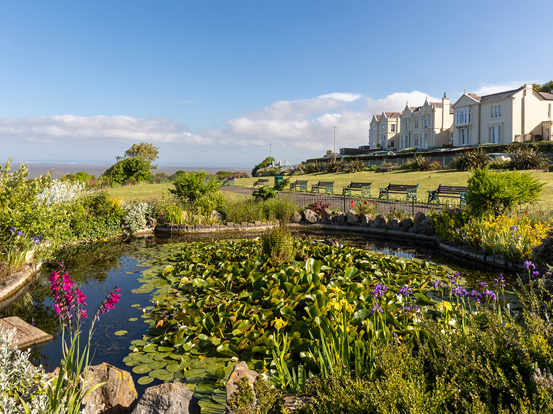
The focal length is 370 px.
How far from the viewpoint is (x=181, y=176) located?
13.5 metres

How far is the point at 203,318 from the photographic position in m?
4.59

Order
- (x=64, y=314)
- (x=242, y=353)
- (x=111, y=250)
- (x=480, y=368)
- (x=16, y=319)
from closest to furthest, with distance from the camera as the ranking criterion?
(x=480, y=368)
(x=64, y=314)
(x=242, y=353)
(x=16, y=319)
(x=111, y=250)

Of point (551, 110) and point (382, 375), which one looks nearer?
point (382, 375)

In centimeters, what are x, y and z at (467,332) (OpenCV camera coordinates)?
(156, 103, 299)

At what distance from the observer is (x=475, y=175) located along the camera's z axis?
30.0 feet

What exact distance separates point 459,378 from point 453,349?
1.29 feet

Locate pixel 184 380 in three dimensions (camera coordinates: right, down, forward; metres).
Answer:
(-0.88, 1.67, 3.56)

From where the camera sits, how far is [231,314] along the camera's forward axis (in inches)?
184

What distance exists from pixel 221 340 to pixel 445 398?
2.59m

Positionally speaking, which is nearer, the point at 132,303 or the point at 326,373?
the point at 326,373

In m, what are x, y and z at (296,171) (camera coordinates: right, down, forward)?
(2.29, -3.94, 41.09)

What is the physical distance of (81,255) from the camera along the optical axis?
864 centimetres

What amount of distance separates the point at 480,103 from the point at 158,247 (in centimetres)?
5030

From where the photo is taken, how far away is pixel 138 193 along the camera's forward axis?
2221 centimetres

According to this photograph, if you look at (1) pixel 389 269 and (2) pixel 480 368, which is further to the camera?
(1) pixel 389 269

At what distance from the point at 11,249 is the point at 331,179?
83.9 ft

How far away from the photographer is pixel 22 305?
5730 millimetres

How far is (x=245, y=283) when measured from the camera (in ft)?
19.1

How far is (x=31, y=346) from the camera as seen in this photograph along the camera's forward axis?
172 inches

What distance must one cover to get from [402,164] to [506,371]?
32983 millimetres

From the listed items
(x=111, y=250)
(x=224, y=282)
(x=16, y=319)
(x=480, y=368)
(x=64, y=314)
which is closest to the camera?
(x=480, y=368)

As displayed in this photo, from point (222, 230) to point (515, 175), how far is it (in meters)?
8.29
